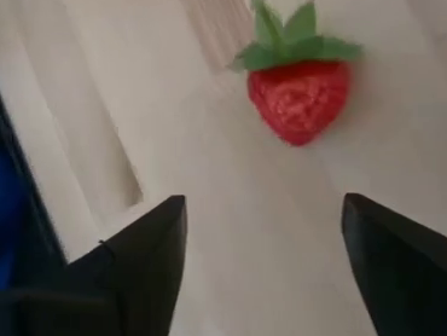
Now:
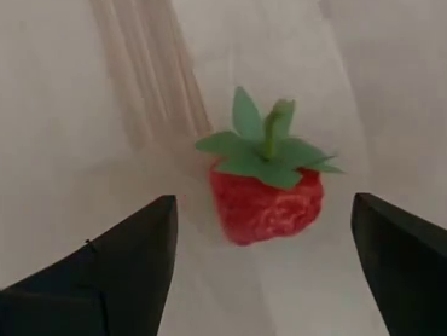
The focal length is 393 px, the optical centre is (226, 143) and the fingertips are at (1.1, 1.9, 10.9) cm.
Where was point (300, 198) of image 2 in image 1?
[305, 88]
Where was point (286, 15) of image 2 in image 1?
out of view
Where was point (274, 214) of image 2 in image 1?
[280, 105]
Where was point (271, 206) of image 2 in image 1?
[274, 97]
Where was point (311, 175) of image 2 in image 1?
[316, 66]
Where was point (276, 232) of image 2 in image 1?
[292, 123]
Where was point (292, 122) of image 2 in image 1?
[317, 22]
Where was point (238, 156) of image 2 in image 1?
[260, 62]
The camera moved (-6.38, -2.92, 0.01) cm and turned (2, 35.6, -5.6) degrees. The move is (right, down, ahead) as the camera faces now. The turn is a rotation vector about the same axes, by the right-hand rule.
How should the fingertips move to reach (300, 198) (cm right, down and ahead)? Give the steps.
Match in image 1: (305, 88)
Lens distortion: small
Without the rotation = (305, 88) rotated by (-2, -35.6, 5.6) degrees = (55, 95)
Shift in x = 55 - 300 = -245 px
Pixels from centre = 55 - 226 = -171 px
Depth = (focal length * move right - pixels from centre * move ahead) / shift = (393 * (-6.38) - (-171) * 0.01) / (-245) = (-2507.34 - (-1.71)) / (-245) = -2505.63 / (-245) = 10.2 cm
Right of the camera = (x - centre x) * depth / focal length = (300 - 226) * 10.2 / 393 = 1.9 cm
Down from the camera = (y - centre y) * depth / focal length = (198 - 143) * 10.2 / 393 = 1.4 cm
Offset = (right, down, depth) - fingertips = (1.9, 1.4, 10.2) - (1.1, 1.9, 10.9) = (0.8, -0.5, -0.7) cm
Would closing now pinch that exact spot? yes
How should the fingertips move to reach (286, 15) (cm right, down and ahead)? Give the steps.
Match in image 1: out of view, so can't triangulate
Depth ~ 12.1 cm
Right of the camera = (x - centre x) * depth / focal length = (286 - 226) * 12.1 / 393 = 1.8 cm
Down from the camera = (y - centre y) * depth / focal length = (15 - 143) * 12.1 / 393 = -3.9 cm
Offset = (right, down, depth) - fingertips = (1.8, -3.9, 12.1) - (1.1, 1.9, 10.9) = (0.7, -5.8, 1.2) cm
Would closing now pinch that exact spot? no
